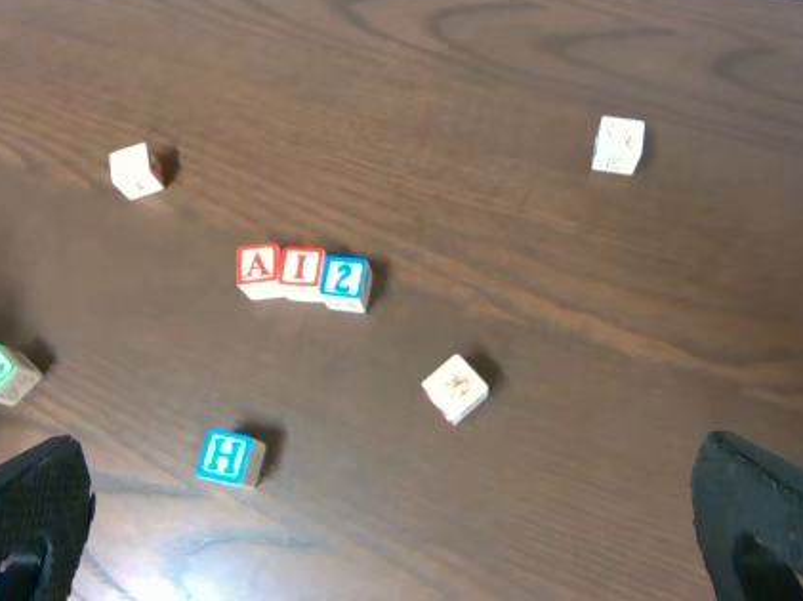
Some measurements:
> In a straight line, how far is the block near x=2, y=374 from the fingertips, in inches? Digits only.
17.0
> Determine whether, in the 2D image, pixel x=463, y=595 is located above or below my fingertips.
below
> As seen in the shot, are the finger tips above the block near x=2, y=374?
no
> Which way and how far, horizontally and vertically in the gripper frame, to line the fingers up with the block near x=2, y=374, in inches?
left: 10.6, down: 7.3
